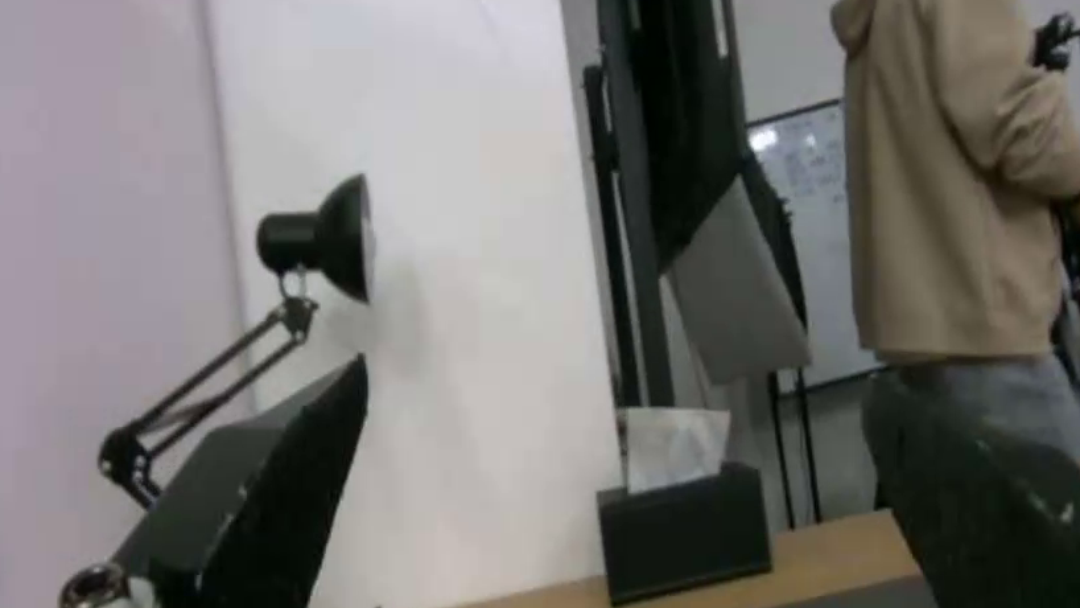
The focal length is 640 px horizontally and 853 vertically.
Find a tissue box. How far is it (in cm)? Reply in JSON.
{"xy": [689, 535], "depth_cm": 75.2}
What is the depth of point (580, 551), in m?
0.954
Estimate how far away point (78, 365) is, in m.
0.942
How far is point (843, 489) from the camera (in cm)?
290.1
